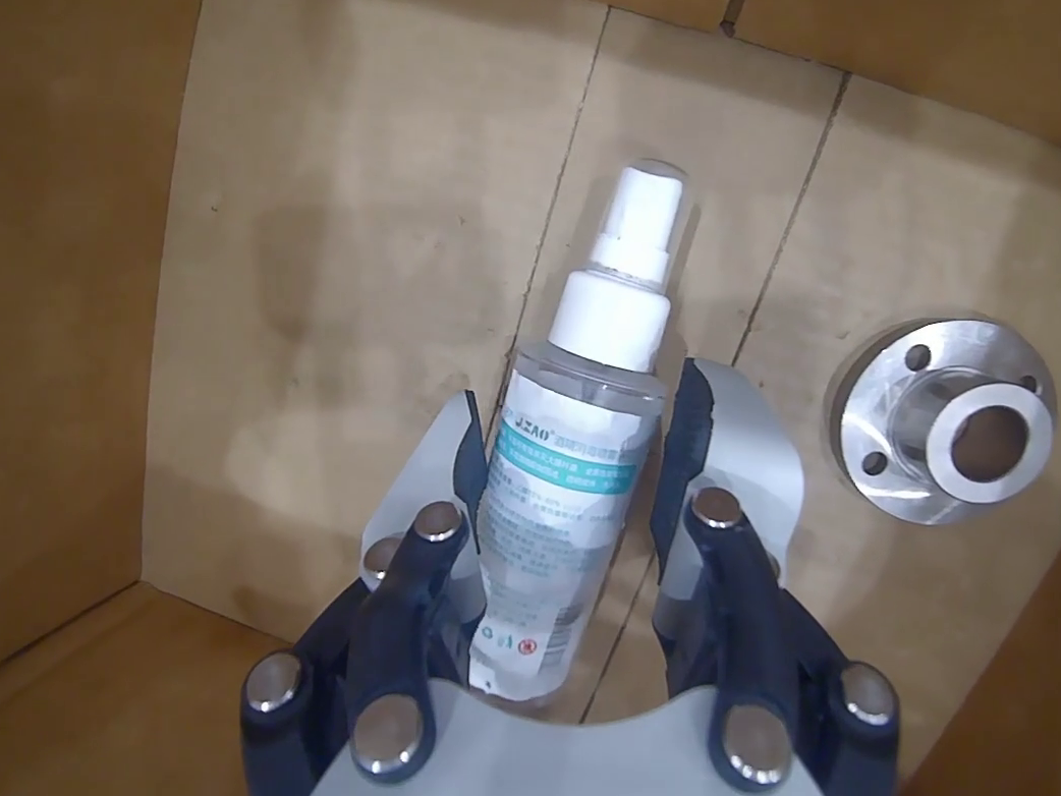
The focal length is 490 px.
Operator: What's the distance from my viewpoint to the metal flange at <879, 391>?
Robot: 12.6 cm, roughly.
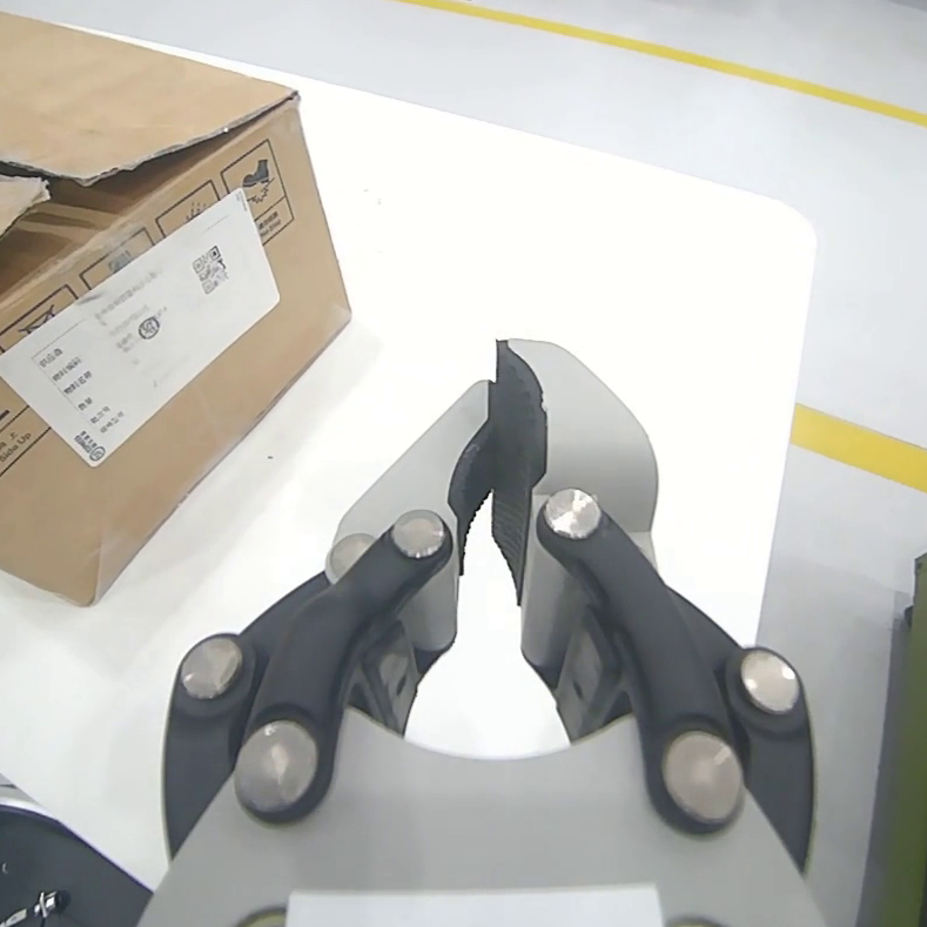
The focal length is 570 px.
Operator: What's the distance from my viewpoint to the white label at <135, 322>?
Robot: 25.3 cm, roughly.
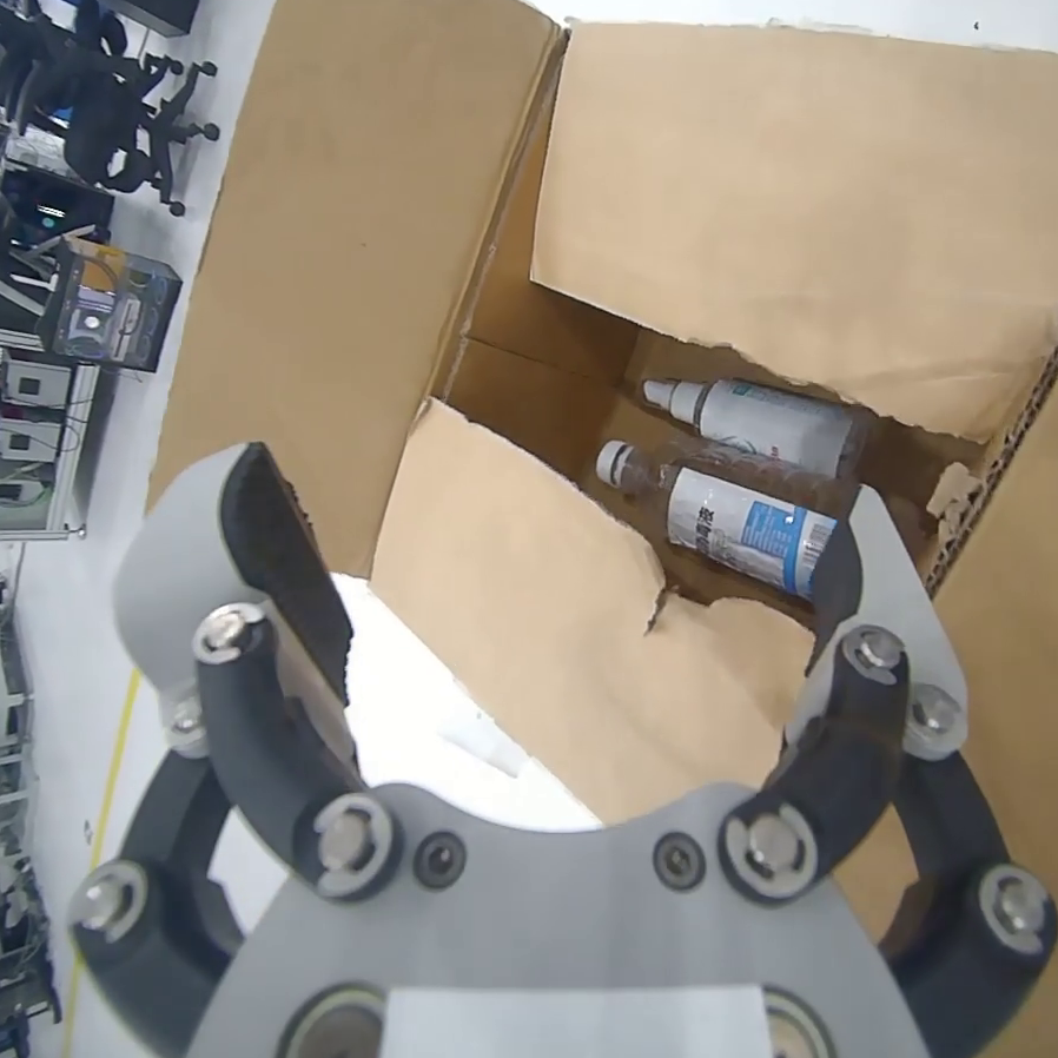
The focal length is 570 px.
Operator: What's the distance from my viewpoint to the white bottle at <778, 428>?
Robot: 31.3 cm, roughly.
